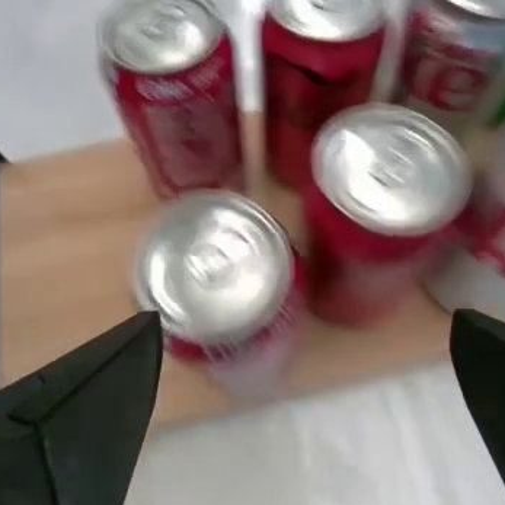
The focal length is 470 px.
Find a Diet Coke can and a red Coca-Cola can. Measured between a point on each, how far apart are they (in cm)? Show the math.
Diet Coke can: at (386, 198), depth: about 17.1 cm
Red Coca-Cola can: at (166, 45), depth: about 20.3 cm
Difference across the image: about 11.2 cm
Depth difference = 20.3 - 17.1 = 3.2 cm
Straight-line distance = sqrt(difference across the image^2 + depth difference^2) = sqrt(11.2^2 + 3.2^2) = 11.6 cm
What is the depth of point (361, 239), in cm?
17.4
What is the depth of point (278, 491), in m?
0.281
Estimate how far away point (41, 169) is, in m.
0.321
